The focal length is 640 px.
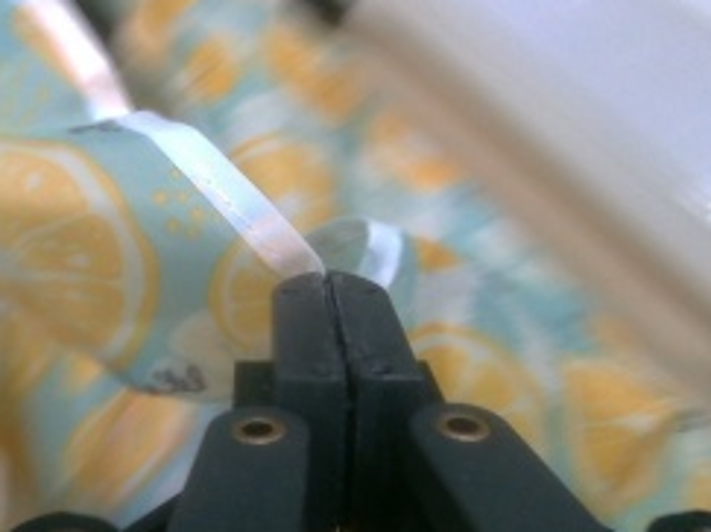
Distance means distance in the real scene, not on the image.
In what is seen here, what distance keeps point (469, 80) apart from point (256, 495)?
290 mm

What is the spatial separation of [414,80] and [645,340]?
0.20 m

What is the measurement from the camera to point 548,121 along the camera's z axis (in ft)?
0.96

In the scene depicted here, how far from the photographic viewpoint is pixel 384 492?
81 millimetres

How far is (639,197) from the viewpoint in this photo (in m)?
0.27

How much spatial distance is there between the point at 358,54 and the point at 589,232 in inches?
6.89

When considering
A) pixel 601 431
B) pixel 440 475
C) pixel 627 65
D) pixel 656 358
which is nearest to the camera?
pixel 440 475

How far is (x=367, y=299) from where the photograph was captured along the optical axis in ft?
0.34

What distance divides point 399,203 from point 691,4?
0.23 metres

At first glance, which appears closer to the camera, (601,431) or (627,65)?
(601,431)

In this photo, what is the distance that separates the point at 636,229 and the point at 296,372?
0.779 feet

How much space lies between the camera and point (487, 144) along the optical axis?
0.37m

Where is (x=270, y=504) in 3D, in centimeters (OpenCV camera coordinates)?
(-0.8, 2.2, 5.8)

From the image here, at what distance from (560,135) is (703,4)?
0.18m

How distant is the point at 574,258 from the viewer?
33.0cm

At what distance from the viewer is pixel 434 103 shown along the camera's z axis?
384 millimetres

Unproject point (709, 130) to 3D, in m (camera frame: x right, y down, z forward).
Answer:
(0.172, -0.067, 0.341)

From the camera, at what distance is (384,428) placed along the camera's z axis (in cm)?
8.0

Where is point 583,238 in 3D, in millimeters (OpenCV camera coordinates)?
(113, -14, 339)

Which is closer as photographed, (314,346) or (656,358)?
(314,346)

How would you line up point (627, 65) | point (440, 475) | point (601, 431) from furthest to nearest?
point (627, 65) → point (601, 431) → point (440, 475)

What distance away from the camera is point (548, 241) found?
0.34 m
